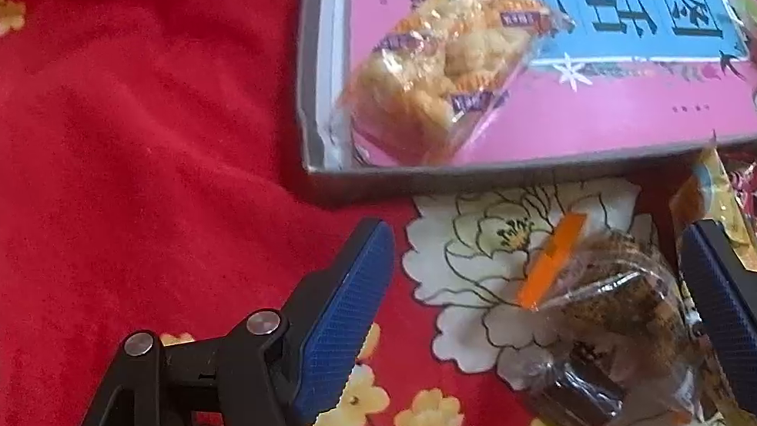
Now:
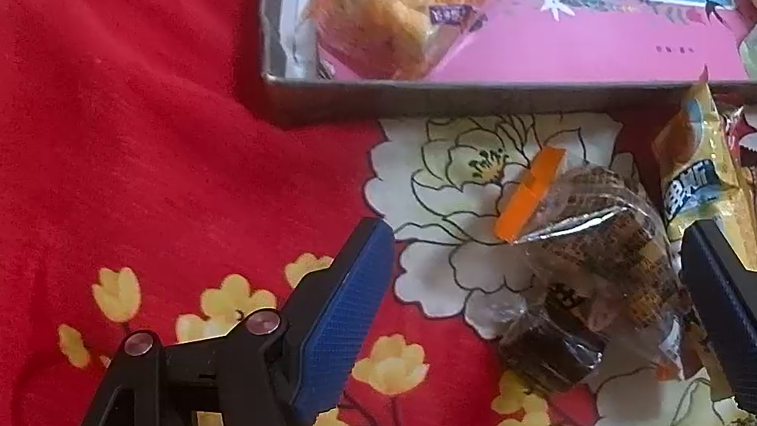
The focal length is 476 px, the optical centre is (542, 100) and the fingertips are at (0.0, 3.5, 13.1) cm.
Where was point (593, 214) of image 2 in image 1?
[608, 280]
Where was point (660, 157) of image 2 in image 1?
[675, 218]
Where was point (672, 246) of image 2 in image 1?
[685, 304]
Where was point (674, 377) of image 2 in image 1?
[693, 420]
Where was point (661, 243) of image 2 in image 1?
[672, 301]
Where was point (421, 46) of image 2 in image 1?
[446, 132]
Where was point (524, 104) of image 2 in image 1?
[547, 175]
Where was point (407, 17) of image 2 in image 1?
[432, 106]
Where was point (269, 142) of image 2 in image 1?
[311, 222]
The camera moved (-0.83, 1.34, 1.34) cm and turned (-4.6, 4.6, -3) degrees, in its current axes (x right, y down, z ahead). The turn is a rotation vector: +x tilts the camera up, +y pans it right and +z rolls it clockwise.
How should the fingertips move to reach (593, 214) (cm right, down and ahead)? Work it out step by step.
In image 1: (608, 280)
Lens distortion: too large to triangulate
Estimated depth: about 13.9 cm
Right of the camera = (x - centre x) * depth / focal length = (593 - 542) * 13.9 / 476 = 1.5 cm
Down from the camera = (y - centre y) * depth / focal length = (214 - 100) * 13.9 / 476 = 3.3 cm
Offset = (right, down, depth) - fingertips = (1.5, 3.3, 13.9) - (0.0, 3.5, 13.1) = (1.5, -0.2, 0.8) cm
Between the fingers? maybe
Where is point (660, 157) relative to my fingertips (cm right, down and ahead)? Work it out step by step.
In image 1: (675, 218)
Lens distortion: too large to triangulate
Estimated depth: about 17.4 cm
Right of the camera = (x - centre x) * depth / focal length = (660 - 542) * 17.4 / 476 = 4.3 cm
Down from the camera = (y - centre y) * depth / focal length = (157 - 100) * 17.4 / 476 = 2.1 cm
Offset = (right, down, depth) - fingertips = (4.3, 2.1, 17.4) - (0.0, 3.5, 13.1) = (4.3, -1.4, 4.3) cm
Between the fingers? no
